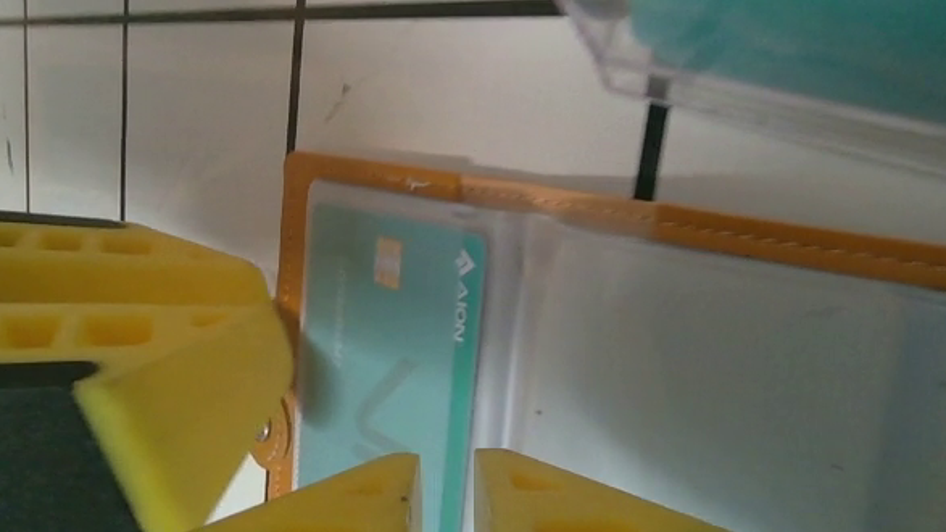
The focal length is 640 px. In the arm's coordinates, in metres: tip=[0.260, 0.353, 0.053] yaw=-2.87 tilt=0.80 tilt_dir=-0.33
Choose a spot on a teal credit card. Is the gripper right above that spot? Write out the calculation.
Teal credit card: at (389, 340)
Where the gripper would land: (554, 431)
Error right in the picture ≈ -0.045 m
Error up in the picture ≈ 0.011 m
Picture right, in the arm's axes = (cos(yaw), sin(yaw)) = (cos(-2.87), sin(-2.87)) = (-0.963, -0.268)
Picture up, in the arm's axes = (-sin(yaw), cos(yaw)) = (0.268, -0.963)
Move = error right × picture right + error up × picture up = -0.045 × (-0.963, -0.268) + 0.011 × (0.268, -0.963) = (0.046, 0.001) m
Target = tip + move = (0.260, 0.353) + (0.046, 0.001) = (0.306, 0.354) m
Distance to move = √(0.046² + 0.001²) = 0.046 m
Lined up (within 0.02 m)? 0.046 ≥ 0.02, so no
